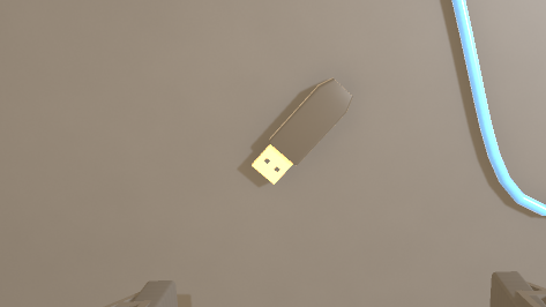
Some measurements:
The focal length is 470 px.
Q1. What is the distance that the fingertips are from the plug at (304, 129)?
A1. 3.2 inches.

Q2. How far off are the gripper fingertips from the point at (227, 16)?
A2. 4.6 inches.

